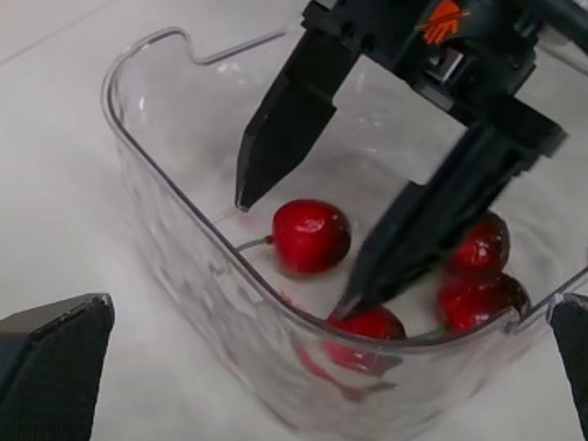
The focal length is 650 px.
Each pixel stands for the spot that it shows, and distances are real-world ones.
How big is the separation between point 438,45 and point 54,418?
0.13 meters

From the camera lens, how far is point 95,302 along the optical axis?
9.1 cm

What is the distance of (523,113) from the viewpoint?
0.17 meters

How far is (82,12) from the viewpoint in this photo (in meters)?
0.36

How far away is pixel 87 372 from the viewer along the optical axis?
8.7 centimetres

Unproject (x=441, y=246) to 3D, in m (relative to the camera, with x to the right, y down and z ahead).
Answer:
(0.042, 0.008, 0.187)

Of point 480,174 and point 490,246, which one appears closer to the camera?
point 480,174

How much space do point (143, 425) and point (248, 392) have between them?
3.6 centimetres

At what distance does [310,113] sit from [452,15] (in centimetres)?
8.6

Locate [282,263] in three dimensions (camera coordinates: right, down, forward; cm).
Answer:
(-0.5, 1.7, 25.3)

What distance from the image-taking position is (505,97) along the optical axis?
16.6 cm

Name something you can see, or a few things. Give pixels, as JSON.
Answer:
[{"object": "clear bowl", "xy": [221, 317]}]

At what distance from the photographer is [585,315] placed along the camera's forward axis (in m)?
0.09

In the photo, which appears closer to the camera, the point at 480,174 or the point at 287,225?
the point at 480,174

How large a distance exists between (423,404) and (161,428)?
0.288 ft

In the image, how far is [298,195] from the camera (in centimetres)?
27.5

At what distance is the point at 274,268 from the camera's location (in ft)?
0.82
